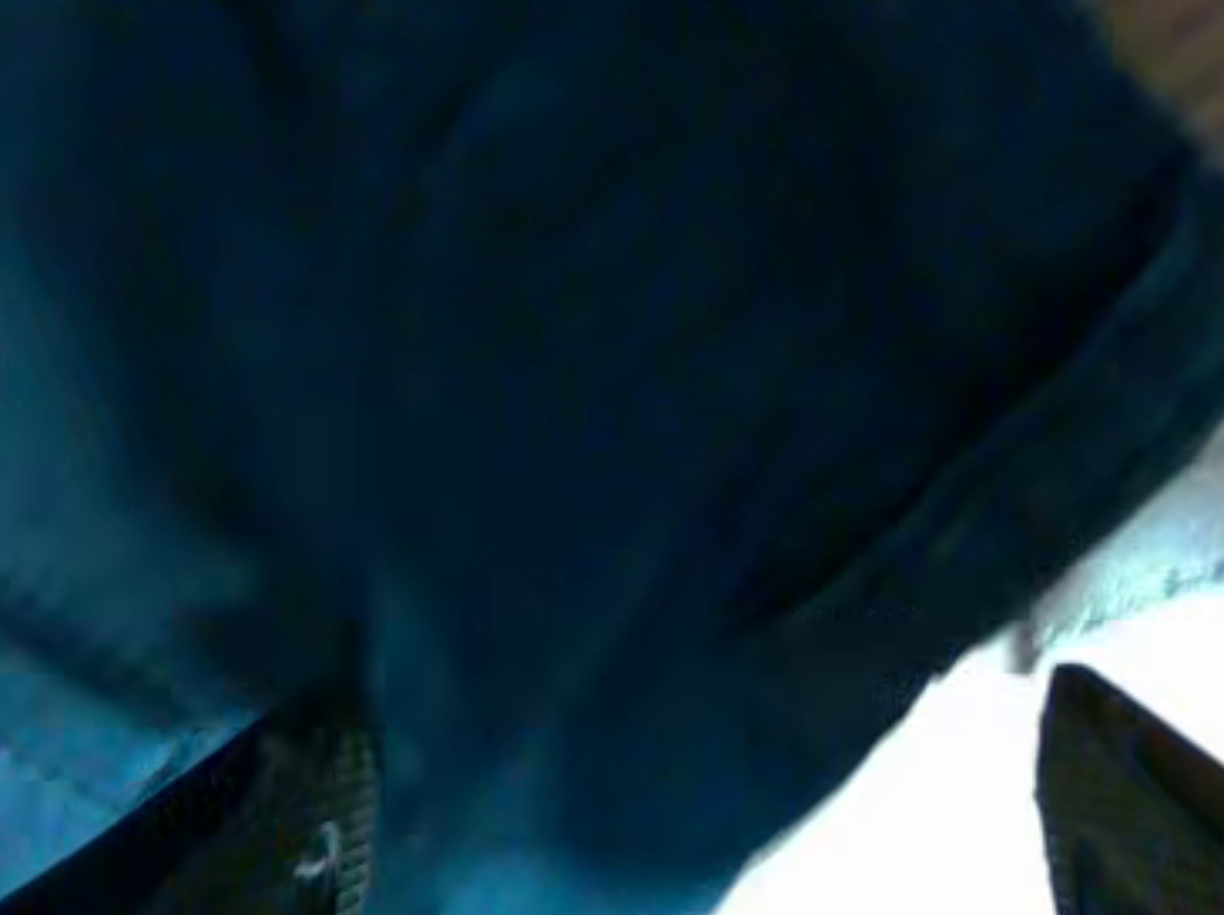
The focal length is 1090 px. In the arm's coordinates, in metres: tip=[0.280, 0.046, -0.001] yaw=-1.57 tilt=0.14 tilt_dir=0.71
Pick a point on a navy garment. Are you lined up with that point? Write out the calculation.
Navy garment: pixel (444, 246)
Spot straight below the gripper: (703, 704)
Error right in the picture: about -0.022 m
Error up in the picture: about 0.044 m
Picture right, in the arm's axes = (cos(yaw), sin(yaw)) = (cos(-1.57), sin(-1.57)) = (0.001, -1.000)
Picture up, in the arm's axes = (-sin(yaw), cos(yaw)) = (1.000, 0.001)
Move = error right * picture right + error up * picture up = -0.022 * (0.001, -1.000) + 0.044 * (1.000, 0.001) = (0.044, 0.022) m
New position = tip + move = (0.280, 0.046) + (0.044, 0.022) = (0.324, 0.068) m
Length of the move = sqrt(0.044^2 + 0.022^2) = 0.049 m
Lined up (within 0.02 m)? 0.049 >= 0.02, so no
